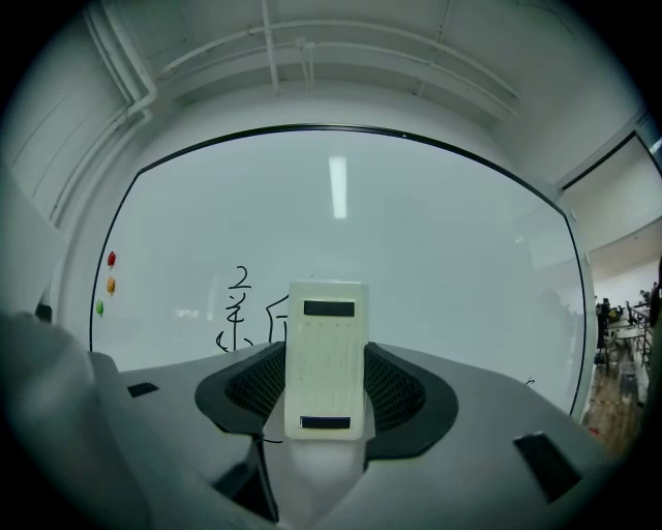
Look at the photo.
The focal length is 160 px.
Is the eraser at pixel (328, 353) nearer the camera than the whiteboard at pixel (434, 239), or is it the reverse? Looks like the eraser.
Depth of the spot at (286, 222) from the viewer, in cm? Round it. 14 centimetres or so.
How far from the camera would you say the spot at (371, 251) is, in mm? That's 131 millimetres.
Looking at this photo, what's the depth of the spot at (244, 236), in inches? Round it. Maybe 5 inches.
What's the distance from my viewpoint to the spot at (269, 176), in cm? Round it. It's 16 centimetres away.
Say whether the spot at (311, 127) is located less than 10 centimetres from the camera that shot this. no
